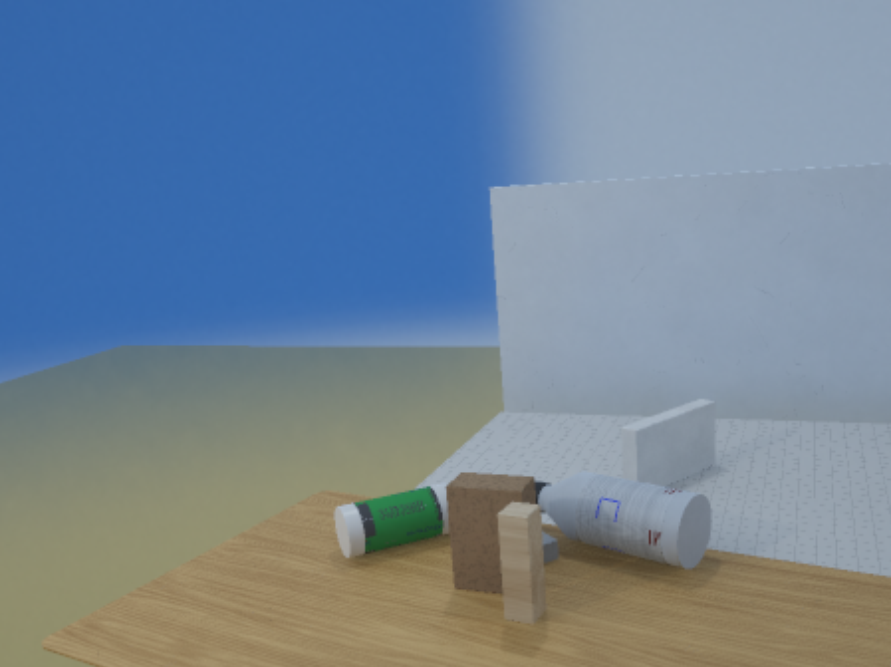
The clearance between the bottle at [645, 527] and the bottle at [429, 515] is 35 mm.
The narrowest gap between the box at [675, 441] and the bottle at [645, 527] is 85 mm.
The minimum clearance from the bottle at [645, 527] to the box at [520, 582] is 100 mm.
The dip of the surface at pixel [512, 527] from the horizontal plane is 89 deg.
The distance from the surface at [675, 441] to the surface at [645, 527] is 230 mm.
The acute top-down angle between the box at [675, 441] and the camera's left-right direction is 38 deg.
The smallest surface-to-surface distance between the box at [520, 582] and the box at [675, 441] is 258 mm.
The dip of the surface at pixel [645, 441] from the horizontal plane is 90 deg.
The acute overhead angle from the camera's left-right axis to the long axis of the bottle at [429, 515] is 22 deg.
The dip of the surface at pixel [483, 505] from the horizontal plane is 90 deg.
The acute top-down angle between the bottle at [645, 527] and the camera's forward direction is 48 deg.
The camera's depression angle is 11 deg.
